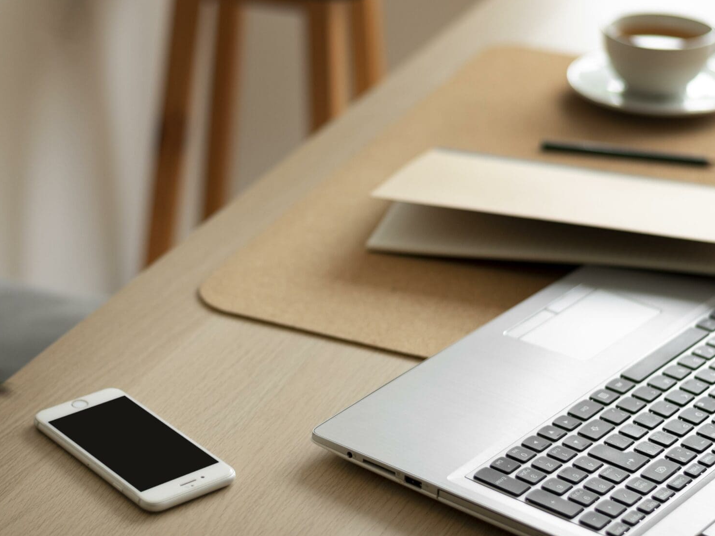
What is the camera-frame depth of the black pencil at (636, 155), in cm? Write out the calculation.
Edge pixels: (540, 144), (713, 162)
Real span across the line of sight ≈ 15.4 cm
Apparent span = √((713 − 540)² + (162 − 144)²) = 174 px
Focal length ≈ 1210 px
Distance from the camera = focal length × real span / apparent span = 1210 × 15.4 / 174 = 107.1 cm
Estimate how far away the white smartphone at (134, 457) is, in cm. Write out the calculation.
Edge pixels: (35, 418), (234, 479)
Real span across the line of sight ≈ 12.3 cm
Apparent span = √((234 − 35)² + (479 − 418)²) = 208 px
Distance from the camera = focal length × real span / apparent span = 1210 × 12.3 / 208 = 71.6 cm
